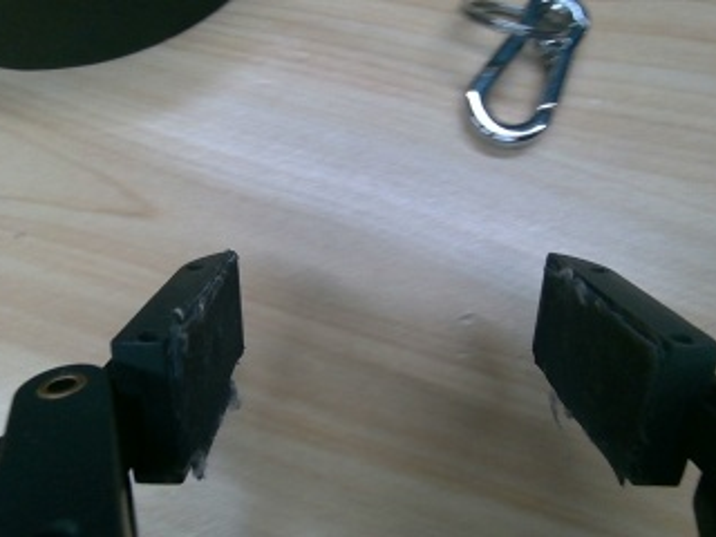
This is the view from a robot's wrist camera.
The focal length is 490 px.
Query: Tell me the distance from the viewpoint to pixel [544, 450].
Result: 111 millimeters
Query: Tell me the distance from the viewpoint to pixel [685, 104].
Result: 134 millimeters
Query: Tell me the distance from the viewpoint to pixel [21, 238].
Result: 125 millimeters
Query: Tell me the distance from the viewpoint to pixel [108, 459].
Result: 51 millimeters
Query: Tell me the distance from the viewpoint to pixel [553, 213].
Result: 126 millimeters
